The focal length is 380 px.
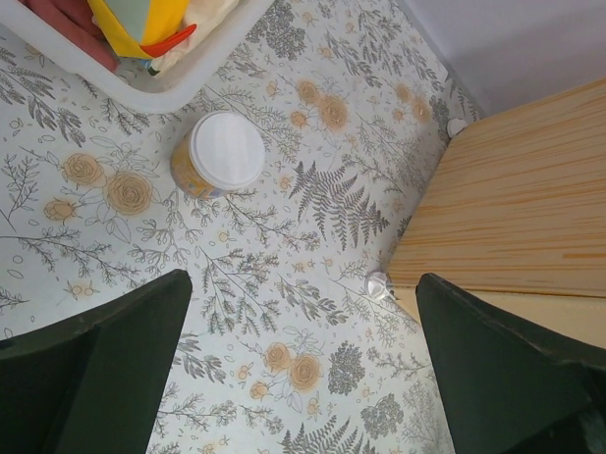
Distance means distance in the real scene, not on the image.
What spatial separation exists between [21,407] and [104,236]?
0.291 metres

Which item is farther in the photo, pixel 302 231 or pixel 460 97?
pixel 460 97

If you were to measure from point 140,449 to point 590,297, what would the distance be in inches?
12.63

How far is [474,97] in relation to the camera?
0.661 m

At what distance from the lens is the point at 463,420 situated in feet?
0.346

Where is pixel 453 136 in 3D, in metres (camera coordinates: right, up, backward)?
(0.237, 0.143, -0.601)

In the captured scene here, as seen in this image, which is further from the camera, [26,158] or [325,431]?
[325,431]

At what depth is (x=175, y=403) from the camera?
34.6 centimetres

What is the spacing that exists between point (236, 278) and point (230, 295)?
1.8 cm

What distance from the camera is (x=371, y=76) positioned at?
0.526 m

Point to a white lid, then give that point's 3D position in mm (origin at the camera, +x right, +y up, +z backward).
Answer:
(220, 154), at (-68, 59, -315)

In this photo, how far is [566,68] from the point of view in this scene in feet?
1.866

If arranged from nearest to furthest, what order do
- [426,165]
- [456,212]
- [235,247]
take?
[235,247]
[456,212]
[426,165]

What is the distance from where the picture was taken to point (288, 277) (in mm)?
424

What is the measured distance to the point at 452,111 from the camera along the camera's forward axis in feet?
2.035

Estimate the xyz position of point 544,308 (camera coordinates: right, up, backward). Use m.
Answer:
(0.208, -0.070, -0.322)

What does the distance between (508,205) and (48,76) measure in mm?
457

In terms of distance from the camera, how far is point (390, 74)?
1.796 feet
